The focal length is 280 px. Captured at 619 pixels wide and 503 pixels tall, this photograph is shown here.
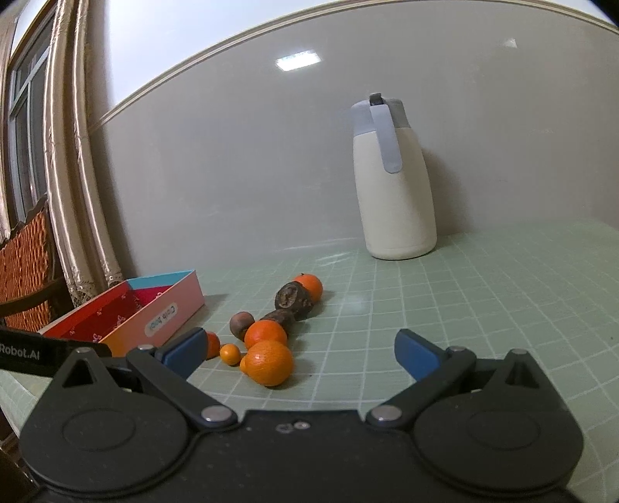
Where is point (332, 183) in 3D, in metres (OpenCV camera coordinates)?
(0.059, -0.159, 0.560)

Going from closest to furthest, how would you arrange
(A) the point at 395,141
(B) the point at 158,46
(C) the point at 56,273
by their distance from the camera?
(A) the point at 395,141 → (B) the point at 158,46 → (C) the point at 56,273

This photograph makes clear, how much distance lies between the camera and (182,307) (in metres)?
0.39

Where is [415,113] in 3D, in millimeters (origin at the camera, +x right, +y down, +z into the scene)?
(217, -286, 468)

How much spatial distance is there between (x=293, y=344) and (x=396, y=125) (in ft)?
1.12

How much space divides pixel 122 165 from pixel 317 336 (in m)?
0.79

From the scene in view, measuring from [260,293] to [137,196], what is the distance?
549 mm

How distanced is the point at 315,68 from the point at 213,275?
1.610 feet

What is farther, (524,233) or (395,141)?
(524,233)

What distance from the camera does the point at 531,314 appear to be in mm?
208

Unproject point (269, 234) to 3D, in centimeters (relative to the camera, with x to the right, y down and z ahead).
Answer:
(-7.5, -6.4, 63.4)

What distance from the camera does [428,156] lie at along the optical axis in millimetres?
487

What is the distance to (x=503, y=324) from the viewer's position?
21.2 cm

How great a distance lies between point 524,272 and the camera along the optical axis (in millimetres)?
285

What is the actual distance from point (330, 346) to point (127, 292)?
39.9 centimetres

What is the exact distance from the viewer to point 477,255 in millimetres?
380

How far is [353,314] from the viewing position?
0.31 meters

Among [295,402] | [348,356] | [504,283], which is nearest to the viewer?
[295,402]

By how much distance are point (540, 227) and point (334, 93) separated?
1.600 ft

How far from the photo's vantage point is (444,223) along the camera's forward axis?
51.6 centimetres

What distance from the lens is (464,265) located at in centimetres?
35.9

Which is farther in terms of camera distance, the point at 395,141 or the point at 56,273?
the point at 56,273

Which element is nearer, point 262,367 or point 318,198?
point 262,367
